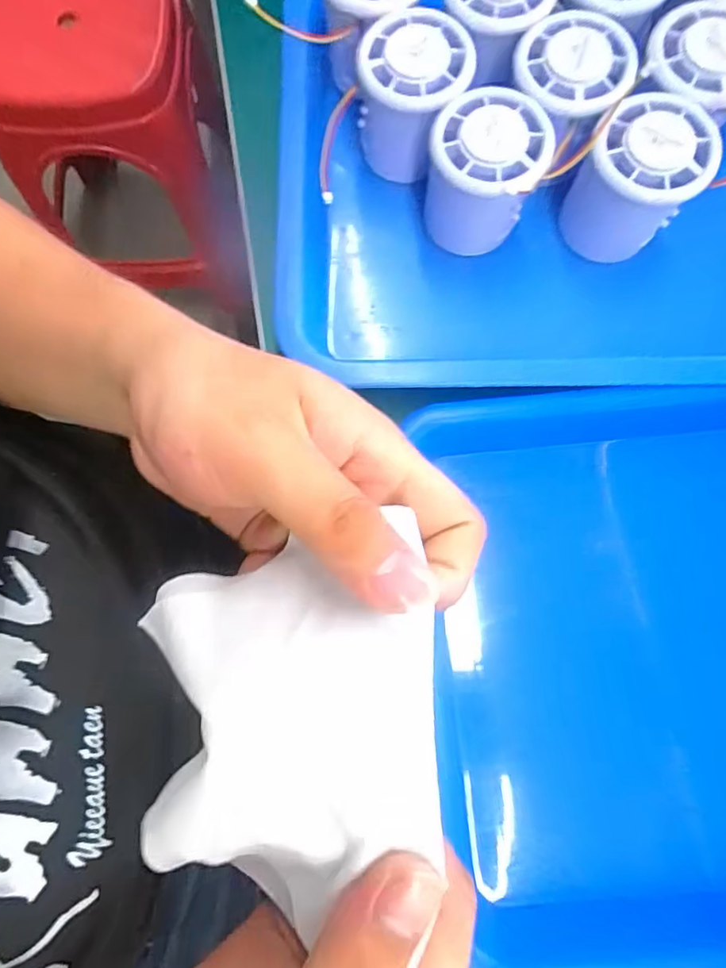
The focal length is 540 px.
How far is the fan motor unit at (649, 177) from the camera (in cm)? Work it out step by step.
Edges: (689, 101), (585, 260)
Real span ≈ 9.5 cm
Span in pixels = √((689 - 585)² + (260 - 101)²) = 190 px
Depth = focal length · real span / span in pixels = 540 · 9.5 / 190 = 27.0 cm
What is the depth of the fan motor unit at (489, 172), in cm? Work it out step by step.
Edges: (489, 86), (489, 253)
Real span ≈ 8.5 cm
Span in pixels = 253 - 86 = 167 px
Depth = focal length · real span / span in pixels = 540 · 8.5 / 167 = 27.5 cm
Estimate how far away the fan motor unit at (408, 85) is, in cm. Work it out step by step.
Edges: (411, 7), (411, 184)
Real span ≈ 9.3 cm
Span in pixels = 184 - 7 = 177 px
Depth = focal length · real span / span in pixels = 540 · 9.3 / 177 = 28.4 cm
